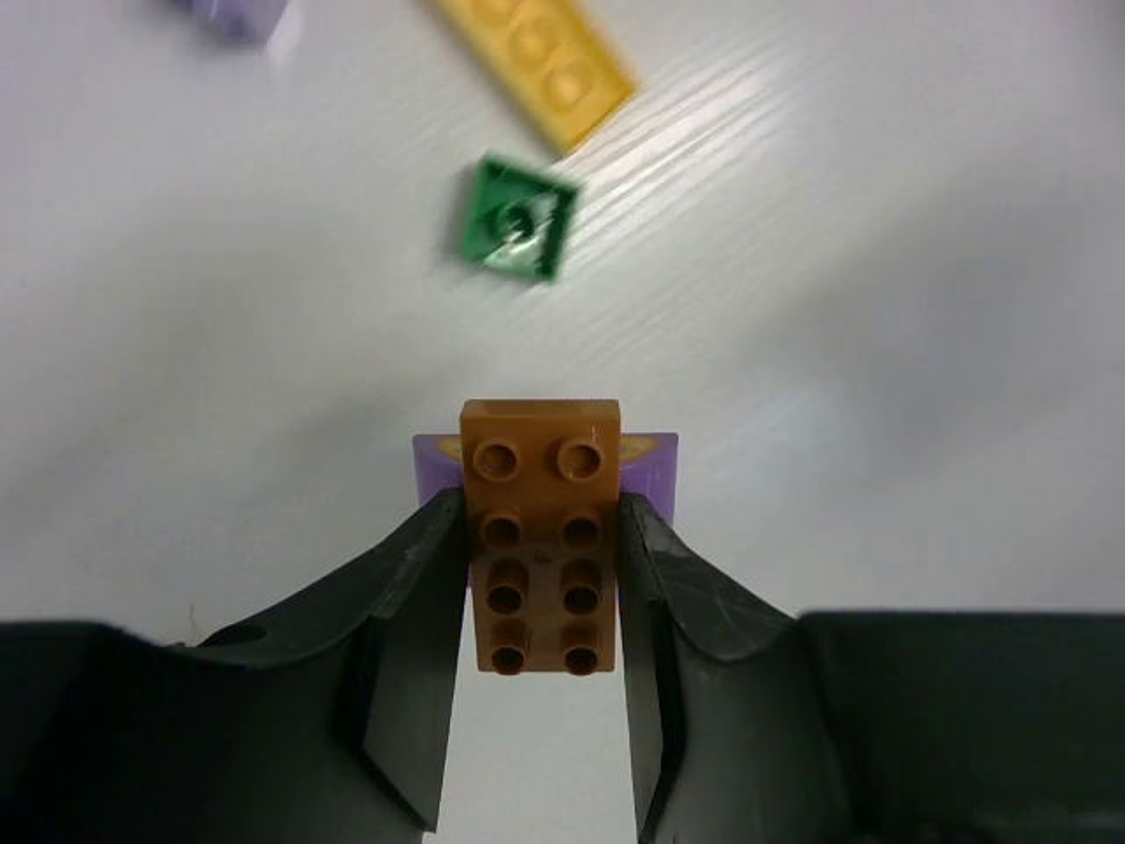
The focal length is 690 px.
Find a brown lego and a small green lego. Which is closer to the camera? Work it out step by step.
Brown lego: pixel (540, 458), depth: about 13.5 cm
Small green lego: pixel (521, 211), depth: about 21.1 cm
Comparison: 13.5 < 21.1
Closer: brown lego
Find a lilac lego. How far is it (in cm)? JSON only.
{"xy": [645, 452], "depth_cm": 15.4}
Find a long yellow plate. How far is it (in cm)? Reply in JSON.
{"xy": [559, 69], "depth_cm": 21.3}
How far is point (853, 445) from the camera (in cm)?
27.7
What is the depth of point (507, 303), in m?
0.233
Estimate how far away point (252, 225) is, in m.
0.211
